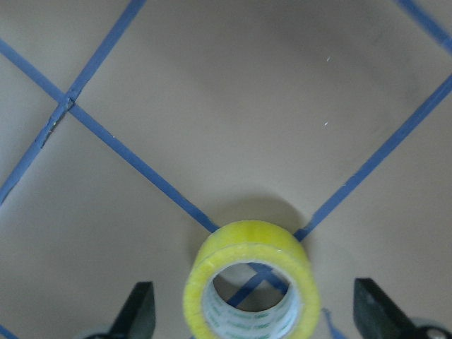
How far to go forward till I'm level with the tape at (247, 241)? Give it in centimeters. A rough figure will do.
Approx. 10cm.

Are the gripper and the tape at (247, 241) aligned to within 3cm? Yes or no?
Yes.

